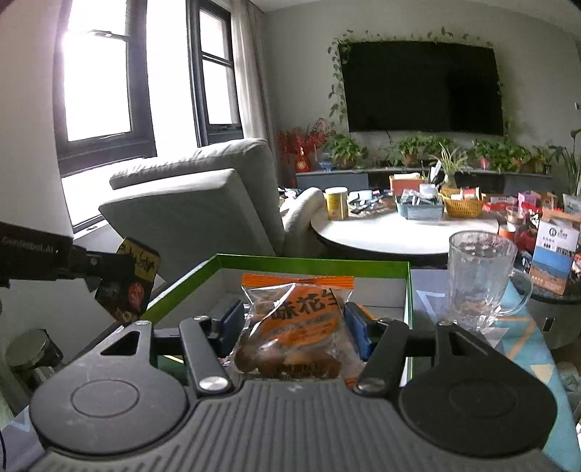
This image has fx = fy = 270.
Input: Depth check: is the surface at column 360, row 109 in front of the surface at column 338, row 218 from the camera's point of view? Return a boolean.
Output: false
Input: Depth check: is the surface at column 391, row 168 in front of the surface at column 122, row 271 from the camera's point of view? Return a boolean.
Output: false
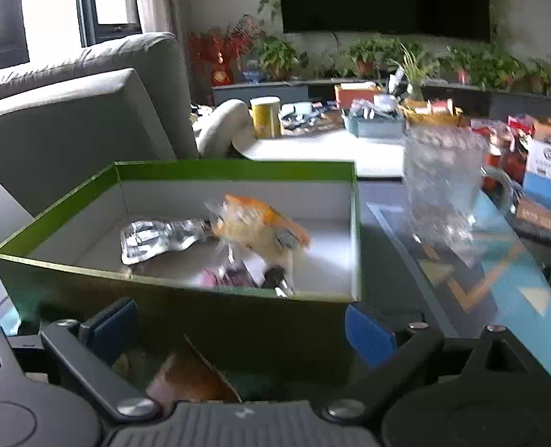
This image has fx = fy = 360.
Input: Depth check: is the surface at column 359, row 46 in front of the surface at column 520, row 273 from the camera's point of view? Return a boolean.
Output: false
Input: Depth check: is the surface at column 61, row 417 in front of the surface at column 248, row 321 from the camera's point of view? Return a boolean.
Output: true
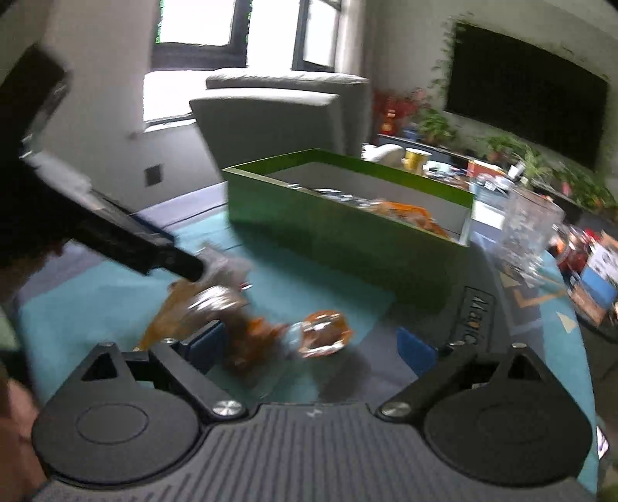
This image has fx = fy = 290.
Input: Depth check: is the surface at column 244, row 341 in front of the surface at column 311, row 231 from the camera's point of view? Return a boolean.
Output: true
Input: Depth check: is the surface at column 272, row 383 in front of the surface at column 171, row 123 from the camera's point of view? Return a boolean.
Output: true
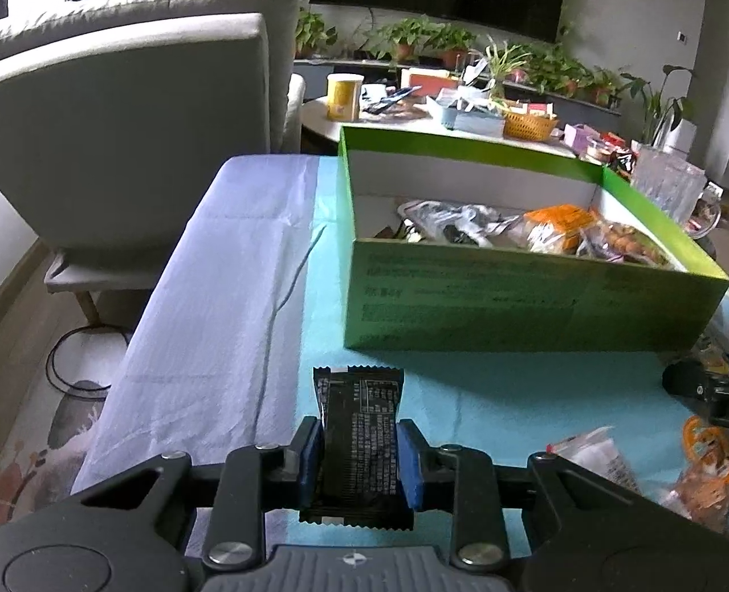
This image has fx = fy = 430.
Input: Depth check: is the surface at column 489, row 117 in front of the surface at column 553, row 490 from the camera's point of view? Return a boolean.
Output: false
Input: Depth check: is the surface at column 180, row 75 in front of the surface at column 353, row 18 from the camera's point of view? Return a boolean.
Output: true
